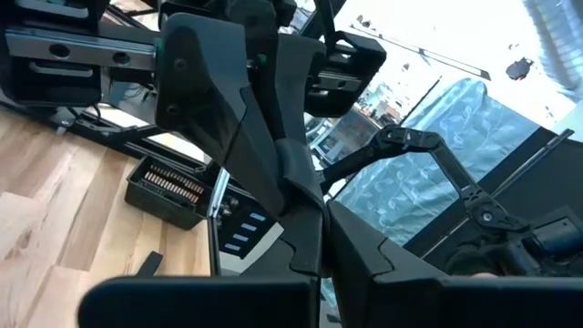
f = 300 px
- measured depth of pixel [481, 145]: 1759 mm
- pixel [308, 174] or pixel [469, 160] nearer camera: pixel [308, 174]
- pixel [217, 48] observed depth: 118 mm
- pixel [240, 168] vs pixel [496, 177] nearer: pixel [240, 168]
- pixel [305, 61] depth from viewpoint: 145 mm
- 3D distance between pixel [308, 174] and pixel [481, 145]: 1999 mm
